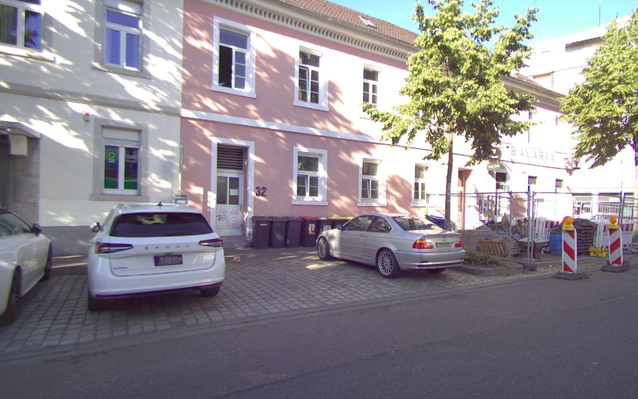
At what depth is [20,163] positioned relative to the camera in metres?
9.33

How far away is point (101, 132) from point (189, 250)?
758 cm

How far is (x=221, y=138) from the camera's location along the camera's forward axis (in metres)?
11.8

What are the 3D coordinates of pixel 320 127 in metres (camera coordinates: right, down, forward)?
(0.06, -2.70, 13.66)

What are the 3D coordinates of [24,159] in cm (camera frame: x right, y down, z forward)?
(-766, -99, 934)

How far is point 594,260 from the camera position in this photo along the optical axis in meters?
10.3

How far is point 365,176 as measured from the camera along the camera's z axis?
14977 millimetres

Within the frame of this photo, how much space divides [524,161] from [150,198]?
19838 millimetres

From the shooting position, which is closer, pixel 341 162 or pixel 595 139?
pixel 341 162

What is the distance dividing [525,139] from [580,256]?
446 inches

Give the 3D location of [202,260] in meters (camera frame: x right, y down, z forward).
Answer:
(-1.63, 0.82, 4.93)

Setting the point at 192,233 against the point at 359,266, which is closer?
the point at 192,233

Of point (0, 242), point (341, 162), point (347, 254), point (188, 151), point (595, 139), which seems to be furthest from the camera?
point (595, 139)

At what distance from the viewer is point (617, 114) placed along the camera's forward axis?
53.4 ft

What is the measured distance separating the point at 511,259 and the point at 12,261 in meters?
10.6

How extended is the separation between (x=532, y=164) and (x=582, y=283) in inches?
624

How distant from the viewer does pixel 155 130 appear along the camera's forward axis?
10.9m

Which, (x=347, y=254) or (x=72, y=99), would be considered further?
(x=72, y=99)

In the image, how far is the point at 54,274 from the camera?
7.31 meters

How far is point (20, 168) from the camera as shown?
932cm

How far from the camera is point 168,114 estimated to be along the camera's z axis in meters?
11.1

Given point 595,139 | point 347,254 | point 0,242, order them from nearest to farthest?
point 0,242 < point 347,254 < point 595,139

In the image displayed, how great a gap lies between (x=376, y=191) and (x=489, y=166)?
7170mm
